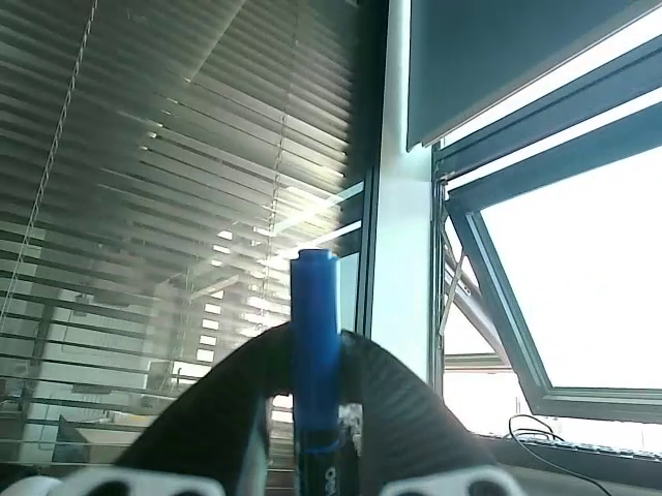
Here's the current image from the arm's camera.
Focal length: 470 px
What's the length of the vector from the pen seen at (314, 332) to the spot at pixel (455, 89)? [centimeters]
approx. 83.6cm
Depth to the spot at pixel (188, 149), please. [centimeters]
approx. 72.4cm
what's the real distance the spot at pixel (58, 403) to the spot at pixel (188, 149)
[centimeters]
approx. 39.1cm
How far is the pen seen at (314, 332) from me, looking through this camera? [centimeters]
approx. 11.9cm
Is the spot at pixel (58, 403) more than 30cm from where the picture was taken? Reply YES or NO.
YES
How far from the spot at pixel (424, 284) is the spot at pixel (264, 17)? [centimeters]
approx. 58.0cm
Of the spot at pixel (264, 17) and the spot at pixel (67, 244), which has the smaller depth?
the spot at pixel (67, 244)
